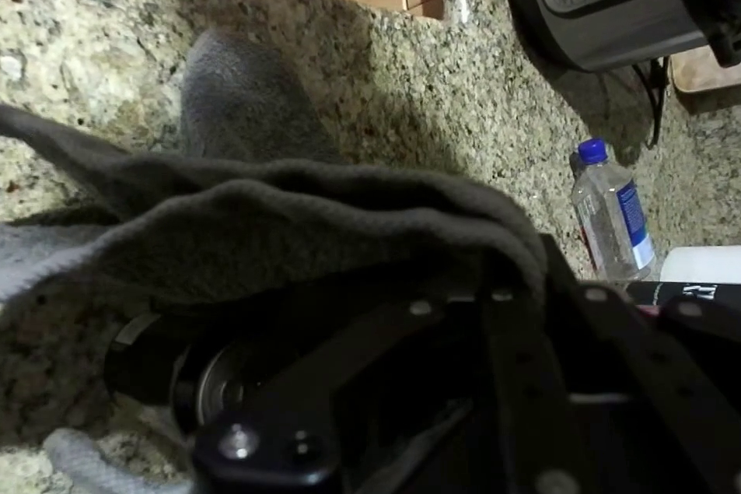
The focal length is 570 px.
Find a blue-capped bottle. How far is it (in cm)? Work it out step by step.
Position in the image: (604, 191)
Endpoints: (587, 140), (629, 279)
Apparent span = √((629 - 587)² + (279 - 140)²) = 145 px
Physical span ≈ 17.8 cm
Distance = focal length · physical span / apparent span = 570 · 17.8 / 145 = 70.0 cm
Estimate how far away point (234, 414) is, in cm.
9.0
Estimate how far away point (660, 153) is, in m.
0.89
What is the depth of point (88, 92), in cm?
33.3
